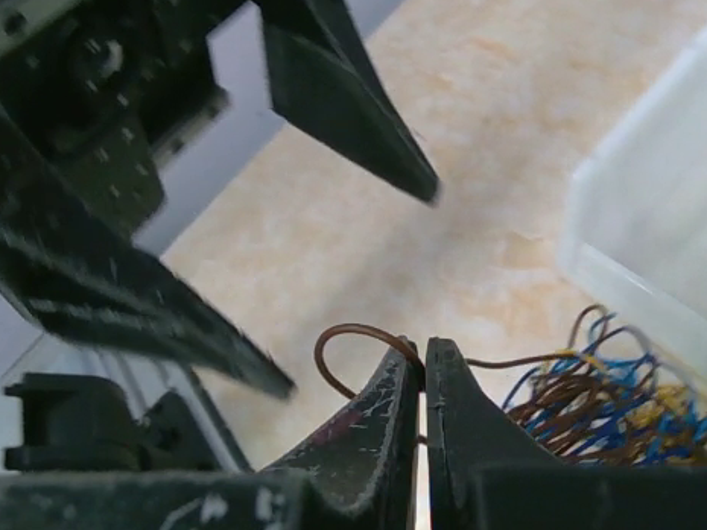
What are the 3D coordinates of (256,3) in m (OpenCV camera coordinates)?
(-0.031, -0.086, 0.221)

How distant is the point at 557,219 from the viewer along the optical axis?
1.446 ft

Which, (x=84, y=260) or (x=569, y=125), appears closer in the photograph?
(x=84, y=260)

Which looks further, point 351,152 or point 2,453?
point 2,453

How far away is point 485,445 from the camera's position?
0.275 ft

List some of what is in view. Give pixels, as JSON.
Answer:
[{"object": "brown wire", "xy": [350, 328]}]

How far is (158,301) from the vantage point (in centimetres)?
18.4

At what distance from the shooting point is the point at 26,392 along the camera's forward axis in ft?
1.331

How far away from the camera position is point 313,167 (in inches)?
24.33

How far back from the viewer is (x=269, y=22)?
0.224 metres

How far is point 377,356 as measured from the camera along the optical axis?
472mm

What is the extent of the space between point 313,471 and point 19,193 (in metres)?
0.117

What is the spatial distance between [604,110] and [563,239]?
146mm

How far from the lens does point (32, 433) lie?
39.3 cm

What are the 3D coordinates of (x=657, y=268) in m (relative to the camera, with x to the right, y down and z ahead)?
(0.185, 0.002, 0.379)

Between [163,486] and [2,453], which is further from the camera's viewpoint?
[2,453]

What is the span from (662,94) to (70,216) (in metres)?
0.310

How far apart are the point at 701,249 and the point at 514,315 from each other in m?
0.123
